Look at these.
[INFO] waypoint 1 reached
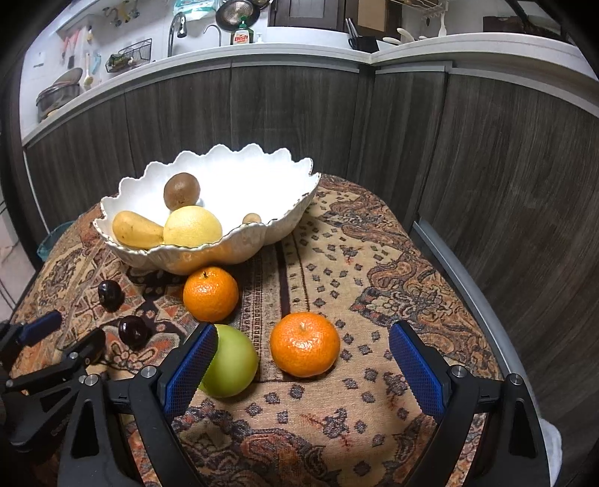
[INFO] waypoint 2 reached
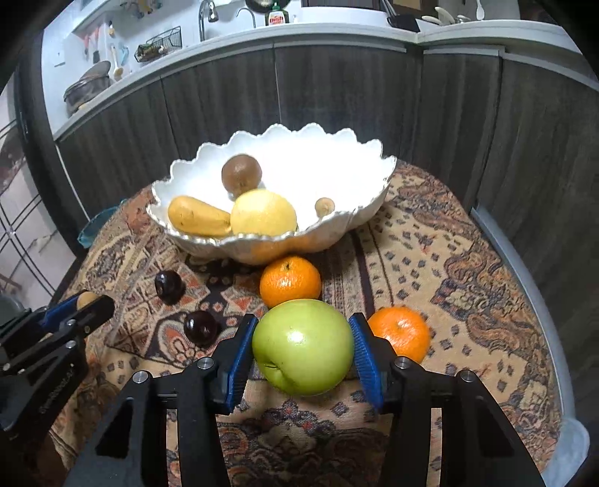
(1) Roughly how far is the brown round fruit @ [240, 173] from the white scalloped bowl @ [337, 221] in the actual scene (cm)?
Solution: Approximately 16.9 cm
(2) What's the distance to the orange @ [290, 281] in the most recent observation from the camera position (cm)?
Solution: Approximately 16.0 cm
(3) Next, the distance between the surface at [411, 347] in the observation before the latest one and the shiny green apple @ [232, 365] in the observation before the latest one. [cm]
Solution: Approximately 9.2 cm
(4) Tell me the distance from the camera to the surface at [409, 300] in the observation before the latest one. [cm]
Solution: Approximately 19.9 cm
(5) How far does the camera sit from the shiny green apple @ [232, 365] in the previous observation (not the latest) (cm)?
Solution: Approximately 11.4 cm
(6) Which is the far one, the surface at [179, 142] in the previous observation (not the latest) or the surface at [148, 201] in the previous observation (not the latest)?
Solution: The surface at [179, 142] in the previous observation (not the latest)
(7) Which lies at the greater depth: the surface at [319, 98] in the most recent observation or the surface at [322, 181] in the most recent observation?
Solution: The surface at [319, 98] in the most recent observation
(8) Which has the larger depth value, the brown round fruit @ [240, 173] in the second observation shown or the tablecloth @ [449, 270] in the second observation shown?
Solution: The brown round fruit
